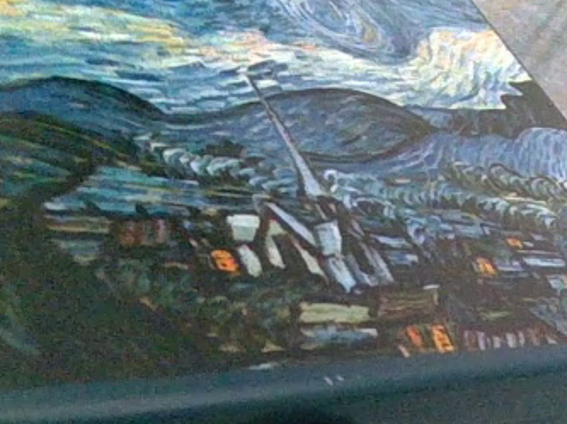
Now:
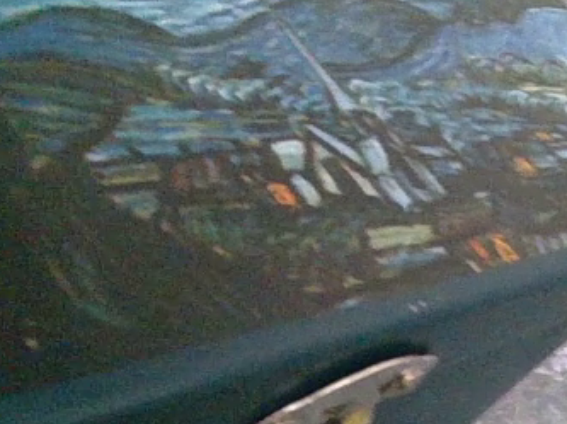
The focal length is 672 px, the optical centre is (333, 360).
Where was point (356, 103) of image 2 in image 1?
moved
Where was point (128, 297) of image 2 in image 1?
moved
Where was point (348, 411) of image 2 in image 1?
moved
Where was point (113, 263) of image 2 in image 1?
moved
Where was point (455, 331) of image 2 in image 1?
moved
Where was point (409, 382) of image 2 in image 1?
moved
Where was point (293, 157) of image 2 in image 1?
moved
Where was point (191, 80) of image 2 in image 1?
moved
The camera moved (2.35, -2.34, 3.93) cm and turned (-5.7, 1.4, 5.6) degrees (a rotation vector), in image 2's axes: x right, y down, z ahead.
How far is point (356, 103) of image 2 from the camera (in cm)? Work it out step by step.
In image 1: it moved, so can't triangulate
Estimated depth ≈ 8.4 cm
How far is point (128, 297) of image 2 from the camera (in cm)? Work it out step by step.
In image 1: it moved, so can't triangulate
Estimated depth ≈ 5.9 cm
